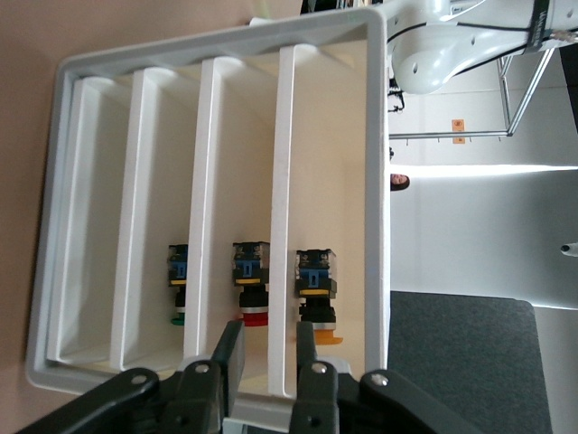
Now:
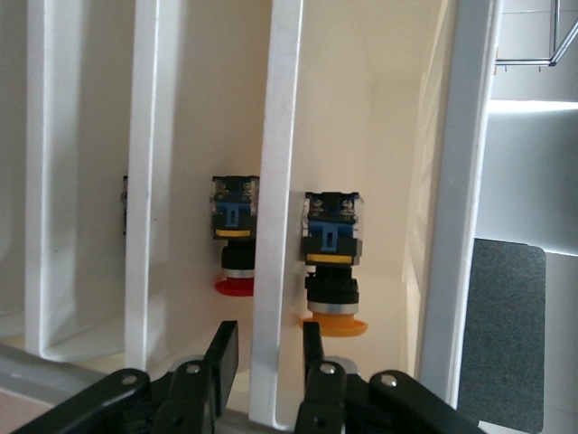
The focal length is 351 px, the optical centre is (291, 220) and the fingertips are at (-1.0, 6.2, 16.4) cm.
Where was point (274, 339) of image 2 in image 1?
[281, 350]
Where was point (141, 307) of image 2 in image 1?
[194, 331]
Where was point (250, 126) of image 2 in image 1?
[256, 207]
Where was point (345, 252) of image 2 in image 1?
[323, 287]
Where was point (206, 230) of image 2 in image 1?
[229, 280]
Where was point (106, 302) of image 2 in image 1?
[155, 338]
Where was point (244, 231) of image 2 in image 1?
[256, 279]
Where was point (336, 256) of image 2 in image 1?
[318, 290]
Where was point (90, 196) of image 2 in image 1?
[150, 259]
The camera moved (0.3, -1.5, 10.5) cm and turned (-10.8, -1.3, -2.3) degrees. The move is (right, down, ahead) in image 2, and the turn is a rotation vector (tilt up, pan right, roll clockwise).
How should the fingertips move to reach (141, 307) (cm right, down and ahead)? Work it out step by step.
Same point in image 1: (194, 331)
Lens distortion: small
Without the rotation = (194, 331) rotated by (10.8, 1.3, 2.3) degrees = (203, 258)
Disparity in x = 203 - 141 = 62 px
Pixels from centre = 203 - 291 = -88 px
Depth = (focal length * move right - pixels from centre * move ahead) / disparity = (351 * 0.3 - (-88) * 10.5) / 62 = (105.3 - (-924)) / 62 = 1029.3 / 62 = 16.6 cm
Right of the camera = (x - centre x) * depth / focal length = (141 - 291) * 16.6 / 351 = -7.1 cm
Down from the camera = (y - centre y) * depth / focal length = (307 - 220) * 16.6 / 351 = 4.1 cm
From the fingertips = (right, down, depth) - fingertips = (-7.1, 4.1, 16.6) - (-1.0, 6.2, 16.4) = (-6.1, -2.1, 0.2) cm
Between the fingers? no
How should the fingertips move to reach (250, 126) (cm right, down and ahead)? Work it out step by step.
Same point in image 1: (256, 207)
Lens distortion: small
Without the rotation = (256, 207) rotated by (10.8, 1.3, 2.3) degrees = (265, 138)
Disparity in x = 265 - 250 = 15 px
Pixels from centre = 265 - 291 = -26 px
Depth = (focal length * move right - pixels from centre * move ahead) / disparity = (351 * 0.3 - (-26) * 10.5) / 15 = (105.3 - (-273)) / 15 = 378.3 / 15 = 25.2 cm
Right of the camera = (x - centre x) * depth / focal length = (250 - 291) * 25.2 / 351 = -2.9 cm
Down from the camera = (y - centre y) * depth / focal length = (126 - 220) * 25.2 / 351 = -6.7 cm
From the fingertips = (right, down, depth) - fingertips = (-2.9, -6.7, 25.2) - (-1.0, 6.2, 16.4) = (-1.9, -12.9, 8.8) cm
Between the fingers? no
